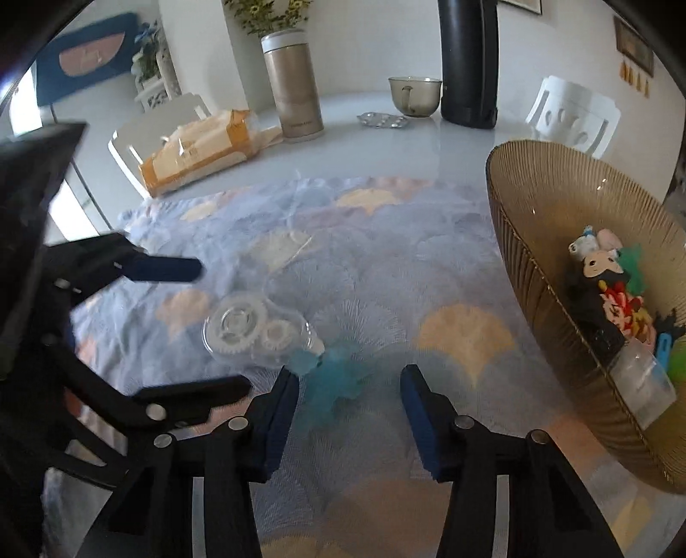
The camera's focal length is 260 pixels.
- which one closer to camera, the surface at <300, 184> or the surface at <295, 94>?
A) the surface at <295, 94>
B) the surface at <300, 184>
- B)
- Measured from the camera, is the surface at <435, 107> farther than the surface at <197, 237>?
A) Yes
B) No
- A)
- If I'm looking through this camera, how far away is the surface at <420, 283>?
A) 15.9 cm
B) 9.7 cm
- A)
